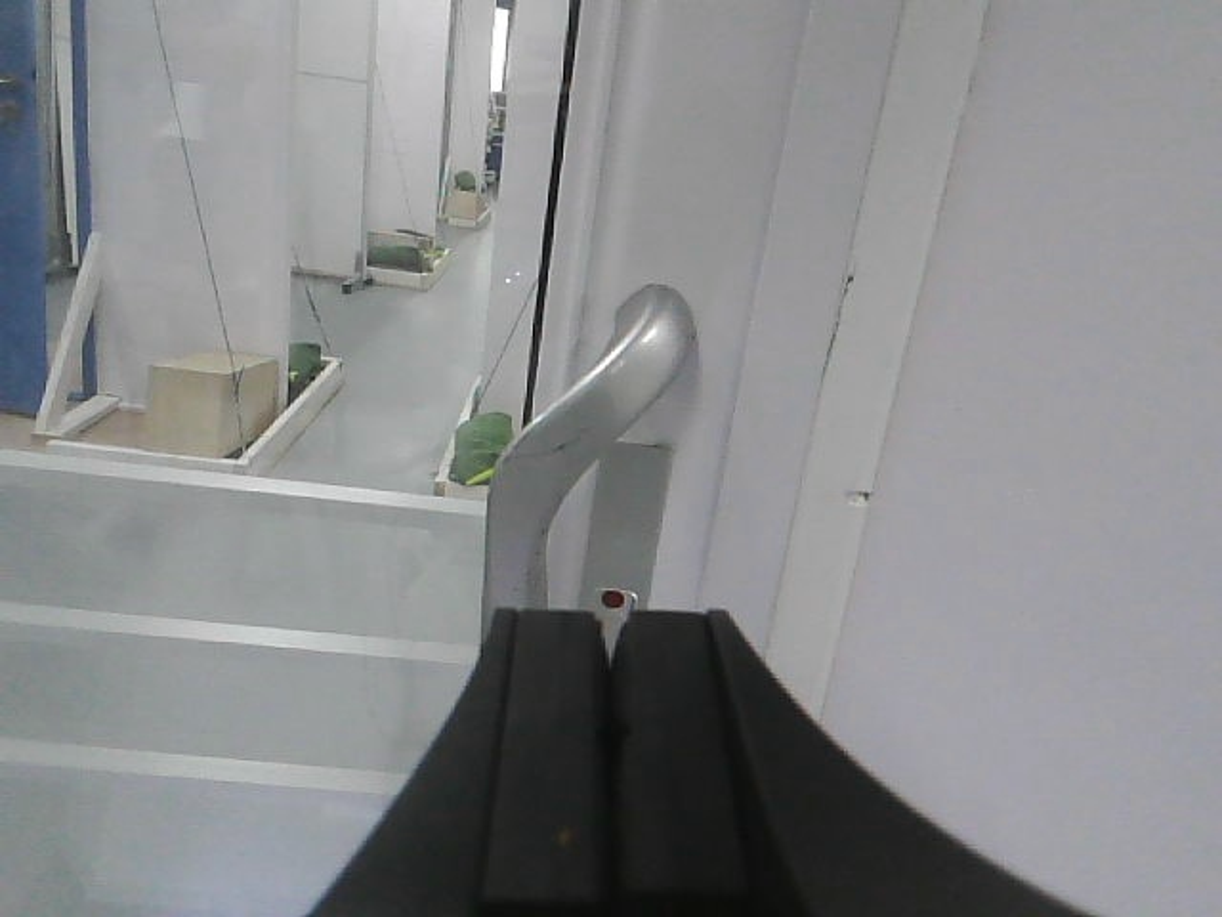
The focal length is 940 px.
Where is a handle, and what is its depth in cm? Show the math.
Position in the image: (575, 430)
Edge pixels: (481, 605), (665, 287)
Size in pixels = sqrt((665 - 481)^2 + (605 - 287)^2) = 367 px
Real size: about 13.1 cm
Depth = focal length * real size / size in pixels = 940 * 13.1 / 367 = 33.6 cm
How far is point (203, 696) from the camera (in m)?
0.403
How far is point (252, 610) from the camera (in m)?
0.391
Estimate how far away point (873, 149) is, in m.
0.344
